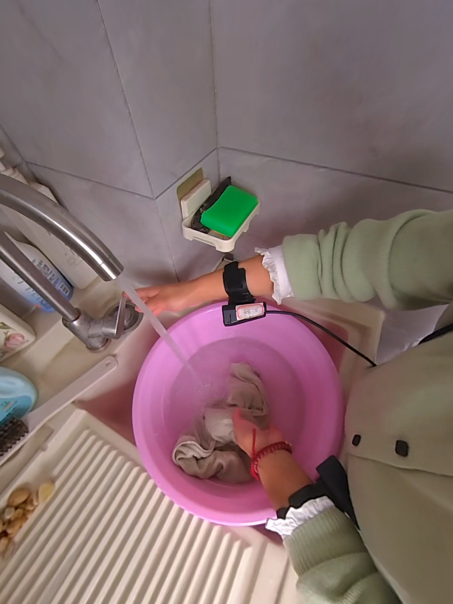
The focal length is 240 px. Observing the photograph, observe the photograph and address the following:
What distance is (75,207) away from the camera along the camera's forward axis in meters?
0.427

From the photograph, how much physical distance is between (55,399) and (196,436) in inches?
10.12

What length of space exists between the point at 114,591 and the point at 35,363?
370mm

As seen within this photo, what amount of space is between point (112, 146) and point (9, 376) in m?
0.382

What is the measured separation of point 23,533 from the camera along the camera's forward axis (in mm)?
336

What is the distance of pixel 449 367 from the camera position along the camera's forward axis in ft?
0.643

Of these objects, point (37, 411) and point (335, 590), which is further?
point (37, 411)

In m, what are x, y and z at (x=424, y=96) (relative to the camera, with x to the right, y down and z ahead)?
(0.215, -0.223, 0.260)

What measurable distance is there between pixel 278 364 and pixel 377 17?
0.518 metres

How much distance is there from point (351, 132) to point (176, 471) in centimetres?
54.4

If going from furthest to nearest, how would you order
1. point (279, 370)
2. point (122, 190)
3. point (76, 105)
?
point (279, 370), point (122, 190), point (76, 105)

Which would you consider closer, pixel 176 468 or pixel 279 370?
pixel 176 468

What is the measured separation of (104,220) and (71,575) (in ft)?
1.676

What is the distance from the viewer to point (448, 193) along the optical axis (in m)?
0.310

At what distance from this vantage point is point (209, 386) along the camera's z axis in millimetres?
503

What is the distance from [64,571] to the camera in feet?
1.036

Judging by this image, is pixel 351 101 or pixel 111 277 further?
pixel 351 101

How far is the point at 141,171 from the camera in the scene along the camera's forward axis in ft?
0.952

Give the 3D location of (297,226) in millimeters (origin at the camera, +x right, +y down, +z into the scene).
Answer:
(133, -142, 448)

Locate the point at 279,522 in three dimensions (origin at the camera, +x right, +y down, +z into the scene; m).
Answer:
(0.060, 0.246, 0.268)

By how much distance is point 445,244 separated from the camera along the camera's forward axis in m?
0.212

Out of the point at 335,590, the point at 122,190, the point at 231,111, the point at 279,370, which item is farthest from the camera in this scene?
the point at 279,370

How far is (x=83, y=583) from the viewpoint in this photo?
0.309 metres
